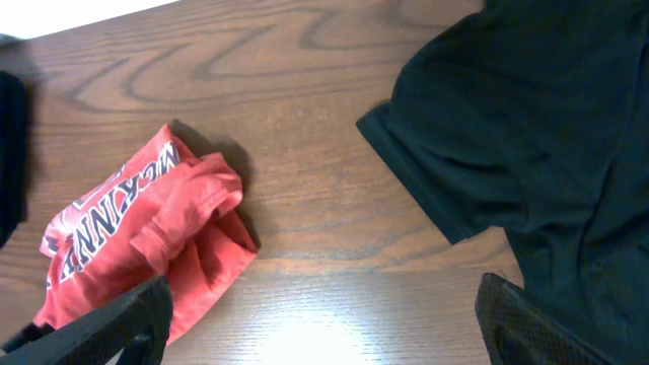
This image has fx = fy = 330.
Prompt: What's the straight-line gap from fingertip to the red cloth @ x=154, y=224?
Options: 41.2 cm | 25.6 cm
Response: 25.6 cm

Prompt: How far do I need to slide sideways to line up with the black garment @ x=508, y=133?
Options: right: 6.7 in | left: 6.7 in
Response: right: 6.7 in

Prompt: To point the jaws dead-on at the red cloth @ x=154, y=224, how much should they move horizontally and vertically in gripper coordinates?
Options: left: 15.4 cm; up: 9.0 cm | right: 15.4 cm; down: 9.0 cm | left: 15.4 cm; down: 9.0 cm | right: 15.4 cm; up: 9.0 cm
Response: left: 15.4 cm; down: 9.0 cm

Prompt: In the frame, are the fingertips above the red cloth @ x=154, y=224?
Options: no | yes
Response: no

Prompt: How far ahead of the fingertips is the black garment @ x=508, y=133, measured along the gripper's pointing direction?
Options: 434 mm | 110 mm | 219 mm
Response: 219 mm

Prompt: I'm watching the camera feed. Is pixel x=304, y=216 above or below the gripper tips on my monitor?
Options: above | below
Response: above

